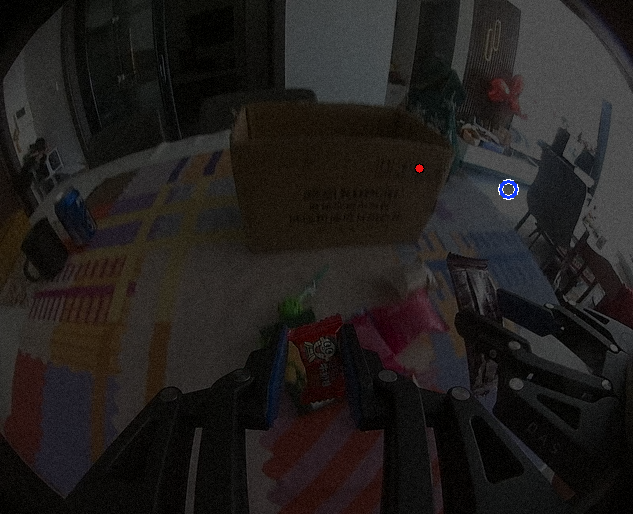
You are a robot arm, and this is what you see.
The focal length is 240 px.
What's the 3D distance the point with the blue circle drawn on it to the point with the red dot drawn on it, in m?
2.844 m
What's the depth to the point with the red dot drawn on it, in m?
0.218 m
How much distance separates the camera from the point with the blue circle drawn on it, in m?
1.978 m
